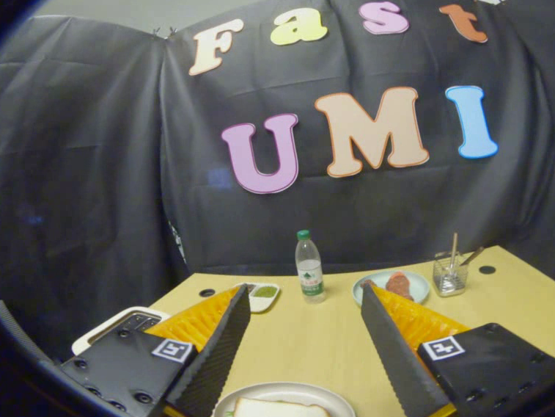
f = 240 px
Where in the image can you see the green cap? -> (303, 234)
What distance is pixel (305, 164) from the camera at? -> approximately 83.0 centimetres
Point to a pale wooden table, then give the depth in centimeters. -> (306, 341), 44.0 centimetres
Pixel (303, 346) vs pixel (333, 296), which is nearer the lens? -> pixel (303, 346)
